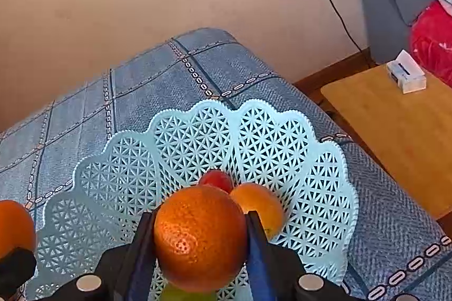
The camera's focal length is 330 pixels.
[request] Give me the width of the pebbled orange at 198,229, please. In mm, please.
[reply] 31
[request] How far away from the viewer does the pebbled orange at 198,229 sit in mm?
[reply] 101
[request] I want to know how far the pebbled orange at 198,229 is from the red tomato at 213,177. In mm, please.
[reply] 144
